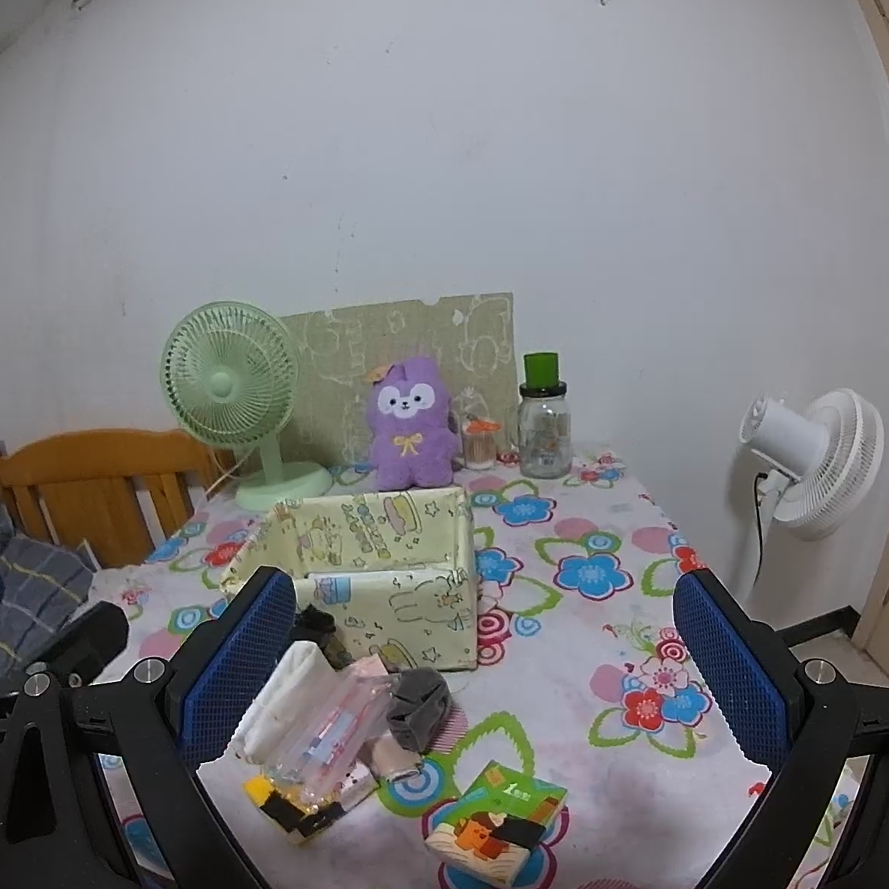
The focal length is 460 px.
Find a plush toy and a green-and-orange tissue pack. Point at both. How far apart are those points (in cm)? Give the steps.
Plush toy: at (411, 424), depth: about 69.8 cm
Green-and-orange tissue pack: at (497, 823), depth: about 18.6 cm
Offset across the image: about 25.8 cm
Depth offset = 69.8 - 18.6 = 51.2 cm
Straight-line distance = sqrt(offset across the image^2 + depth offset^2) = sqrt(25.8^2 + 51.2^2) = 57.3 cm
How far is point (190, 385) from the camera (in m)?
0.555
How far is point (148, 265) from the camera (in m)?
0.691
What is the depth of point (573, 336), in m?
0.785
